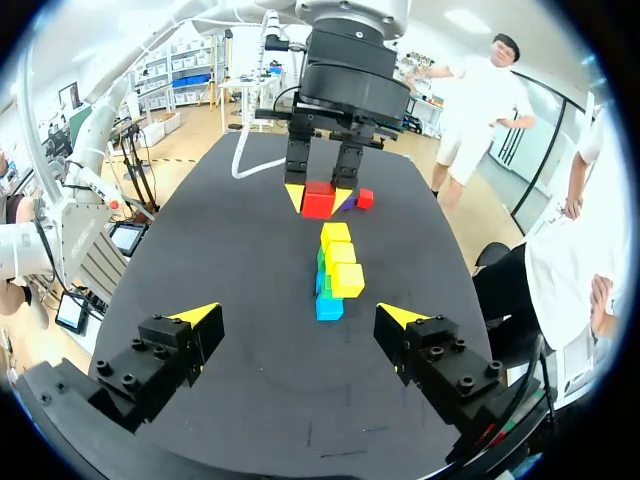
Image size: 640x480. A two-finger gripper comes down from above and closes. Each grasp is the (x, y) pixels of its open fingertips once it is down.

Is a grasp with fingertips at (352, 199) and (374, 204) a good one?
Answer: Yes

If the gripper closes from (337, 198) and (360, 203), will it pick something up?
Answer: No

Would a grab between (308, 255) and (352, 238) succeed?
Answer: Yes

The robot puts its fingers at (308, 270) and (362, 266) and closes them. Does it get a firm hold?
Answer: Yes

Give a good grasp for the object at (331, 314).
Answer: [[307, 265], [363, 265]]

